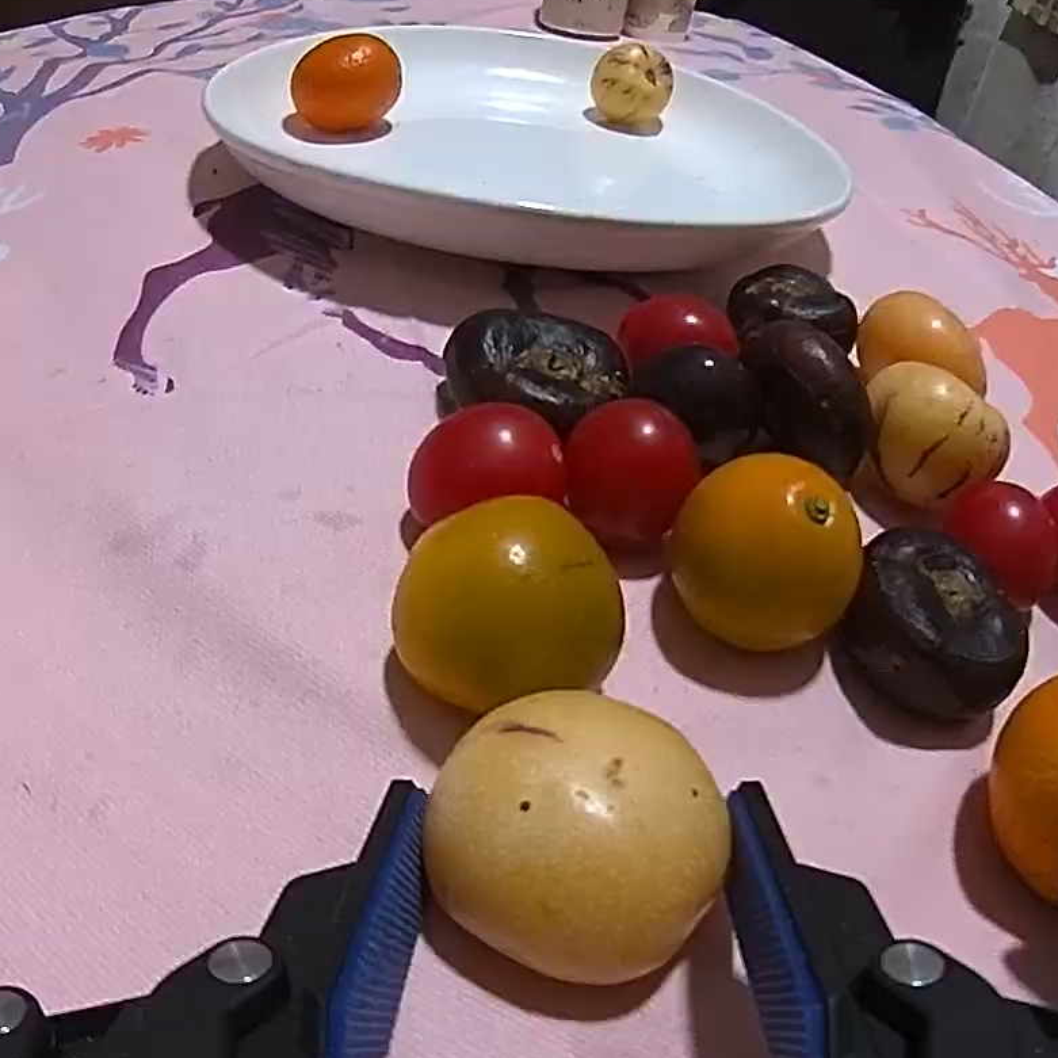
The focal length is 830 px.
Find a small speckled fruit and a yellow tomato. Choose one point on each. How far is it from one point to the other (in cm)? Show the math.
Small speckled fruit: at (573, 812), depth ≈ 10.1 cm
Yellow tomato: at (505, 604), depth ≈ 12.4 cm
Offset in the image plane ≈ 2.7 cm
Depth offset = 12.4 - 10.1 = 2.3 cm
Straight-line distance = √(offset in the image plane² + depth offset²) = √(2.7² + 2.3²) = 3.5 cm
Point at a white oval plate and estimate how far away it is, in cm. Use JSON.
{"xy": [491, 157], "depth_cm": 30.2}
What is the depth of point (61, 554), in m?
0.147
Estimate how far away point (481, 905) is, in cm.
10.2
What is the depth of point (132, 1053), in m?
0.066
